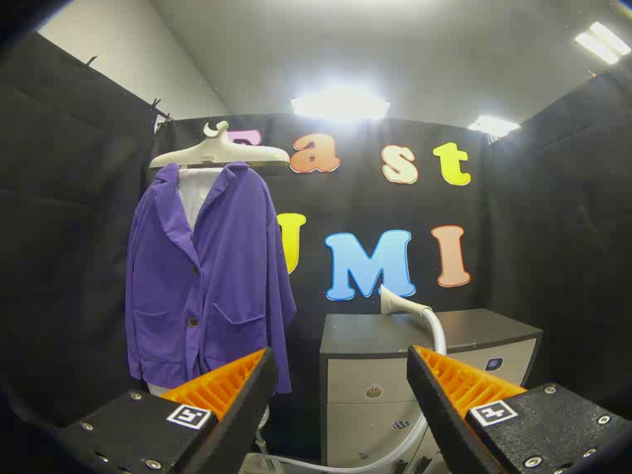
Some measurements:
**Question:** Say the depth of the purple jacket at [205, 280].
**Answer:** About 0.5 m

**Question:** Say the depth of the point at [558, 206].
**Answer:** About 0.7 m

**Question:** Say the depth of the grey cabinet at [373, 395].
**Answer:** About 0.4 m

**Question:** Say the depth of the point at [524, 107].
**Answer:** About 2.4 m

**Question:** Say the depth of the point at [361, 109].
**Answer:** About 2.8 m

**Question:** Say the depth of the point at [151, 78].
**Answer:** About 1.4 m

**Question:** Tell me how far into the scene the point at [222, 93] sits, measured from the camera.
**Answer:** About 2.8 m

**Question:** Roughly how far is the grey cabinet at [373, 395] from the purple jacket at [205, 280] in the actual scene?
**Answer:** About 0.4 m

